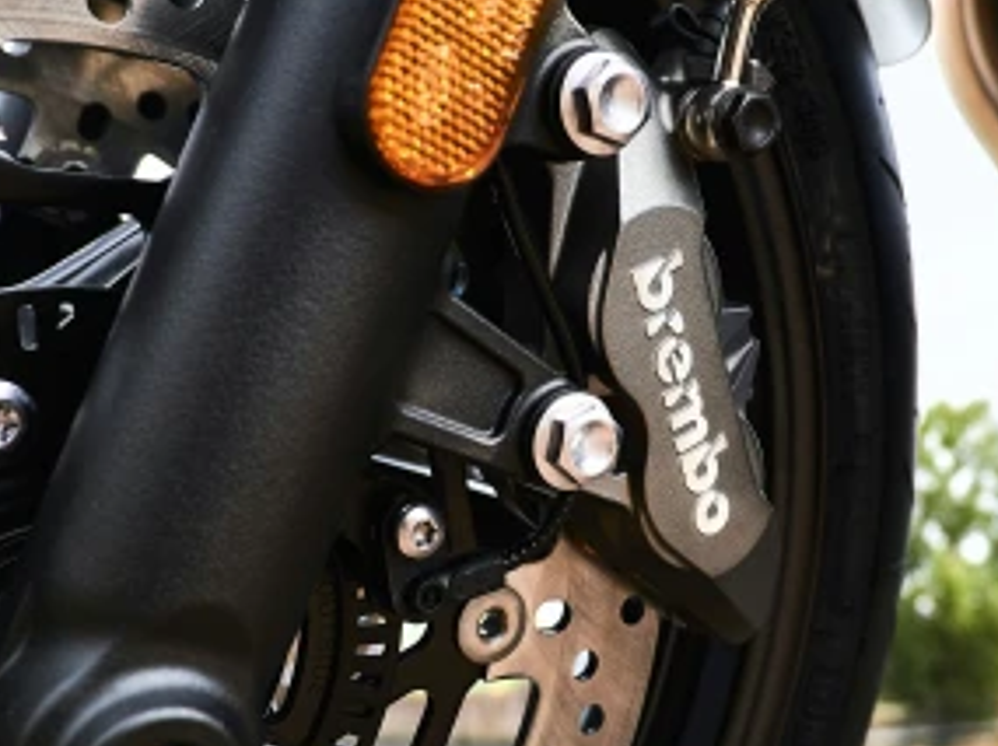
depth of the brake caliper (cm): 45.3
